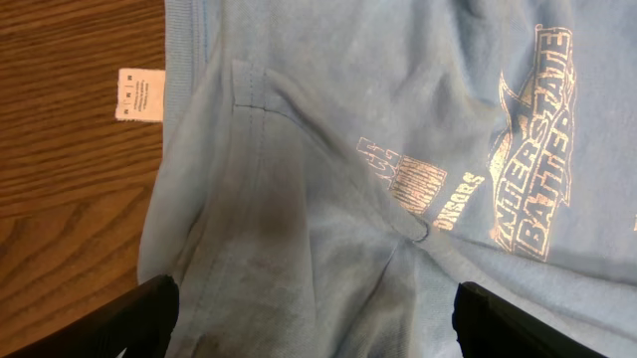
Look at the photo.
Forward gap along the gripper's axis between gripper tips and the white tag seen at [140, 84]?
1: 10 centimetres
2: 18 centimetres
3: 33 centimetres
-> 1: 10 centimetres
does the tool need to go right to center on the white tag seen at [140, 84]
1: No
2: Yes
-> 1: No
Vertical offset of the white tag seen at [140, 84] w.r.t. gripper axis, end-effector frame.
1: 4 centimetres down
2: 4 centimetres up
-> 2: 4 centimetres up
